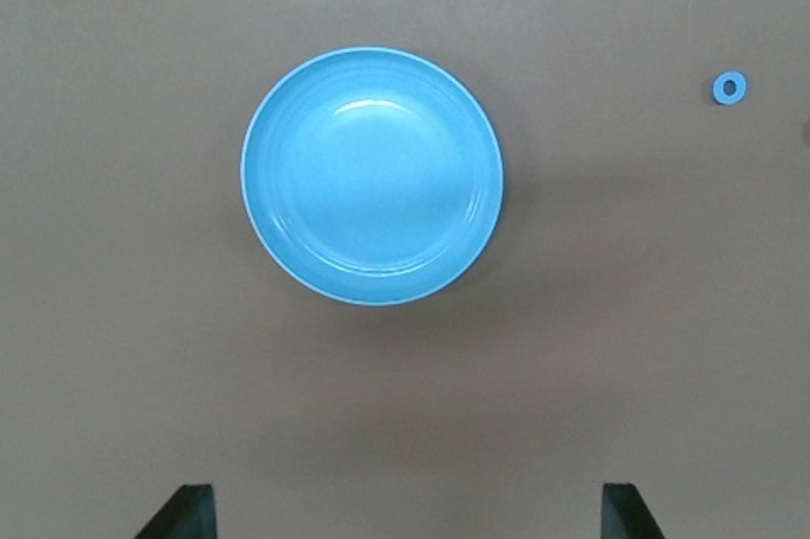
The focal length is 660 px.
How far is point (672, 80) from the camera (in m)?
0.50
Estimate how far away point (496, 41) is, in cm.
49.2
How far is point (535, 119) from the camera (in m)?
0.51
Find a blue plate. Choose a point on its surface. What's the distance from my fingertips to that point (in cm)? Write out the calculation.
Where the fingertips would meet: pixel (410, 498), depth ~ 16.4 cm
Blue plate: pixel (371, 176), depth ~ 51.4 cm
Forward = object depth - fingertip depth = 51.4 - 16.4 = 35.0 cm
Right of the fingertips ~ -5.3 cm
Down from the fingertips ~ -12.0 cm
Straight-line distance = sqrt(forward**2 + right**2 + down**2) = sqrt(35.0**2 + (-5.3)**2 + (-12.0)**2) = 37.4 cm
